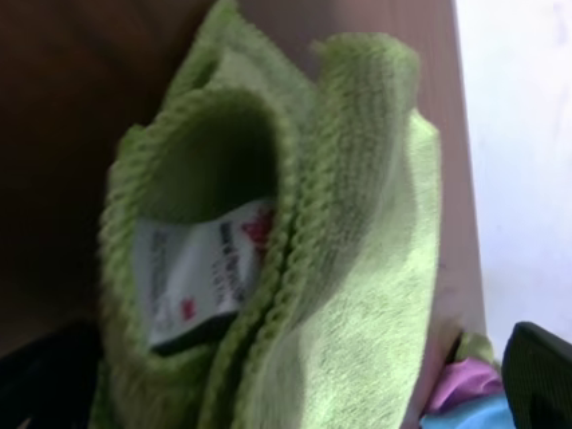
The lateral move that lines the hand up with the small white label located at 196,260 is 0.019 metres left.
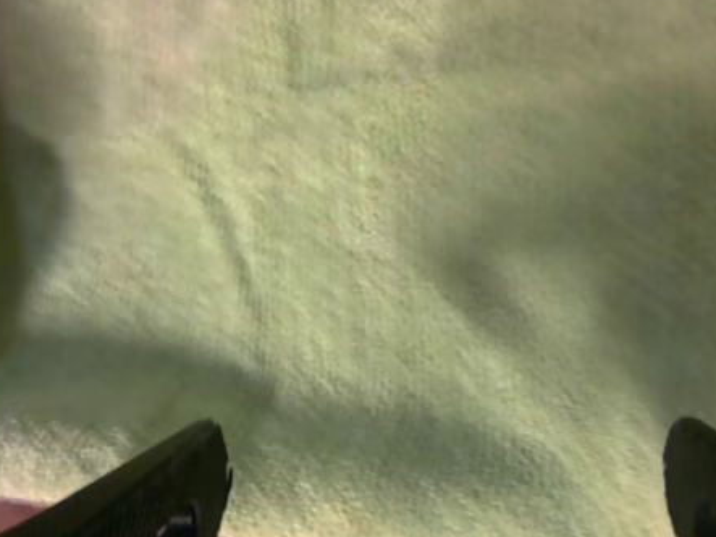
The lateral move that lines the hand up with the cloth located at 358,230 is 0.023 metres left.
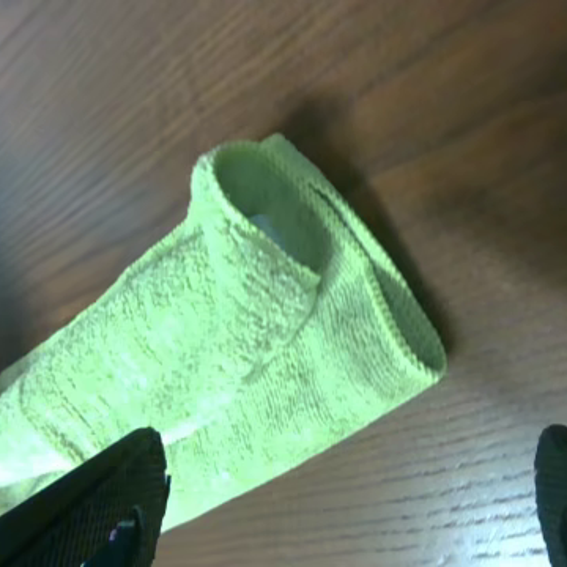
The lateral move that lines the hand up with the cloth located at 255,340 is 0.029 metres left.
